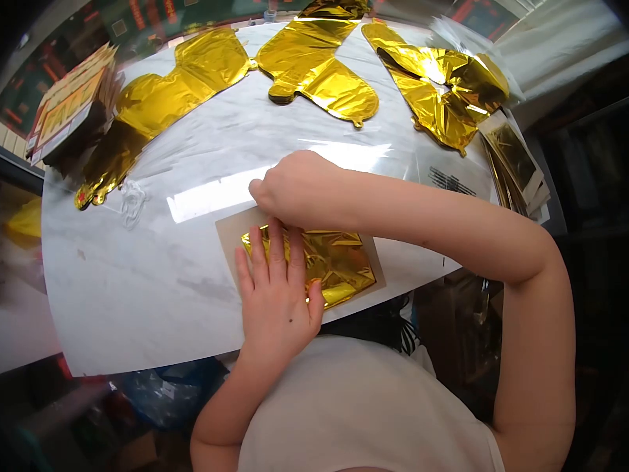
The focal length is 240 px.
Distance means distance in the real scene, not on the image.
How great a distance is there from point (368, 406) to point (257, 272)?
0.205 metres

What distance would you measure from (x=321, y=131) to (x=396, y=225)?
223mm

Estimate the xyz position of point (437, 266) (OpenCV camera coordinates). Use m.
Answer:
(0.195, 0.047, 0.349)

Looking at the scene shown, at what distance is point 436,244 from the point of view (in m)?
0.191

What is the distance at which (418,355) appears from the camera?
48.9 centimetres

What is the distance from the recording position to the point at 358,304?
322mm

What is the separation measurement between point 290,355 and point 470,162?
1.512 feet

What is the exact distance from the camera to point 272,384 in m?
0.256

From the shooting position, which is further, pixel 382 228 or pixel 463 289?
pixel 463 289

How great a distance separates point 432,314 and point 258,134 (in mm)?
743

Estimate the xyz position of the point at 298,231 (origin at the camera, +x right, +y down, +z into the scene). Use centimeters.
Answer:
(-2.1, -0.6, 31.5)

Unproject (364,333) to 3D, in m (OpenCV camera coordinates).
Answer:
(0.090, 0.178, 0.412)

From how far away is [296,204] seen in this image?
0.219 metres

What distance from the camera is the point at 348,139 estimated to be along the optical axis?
35.4cm

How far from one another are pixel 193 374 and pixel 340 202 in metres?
0.731

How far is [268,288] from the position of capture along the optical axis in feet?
0.929

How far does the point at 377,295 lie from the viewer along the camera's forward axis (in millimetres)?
328

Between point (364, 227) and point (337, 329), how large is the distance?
0.284 meters

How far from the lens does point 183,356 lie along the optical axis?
272 mm
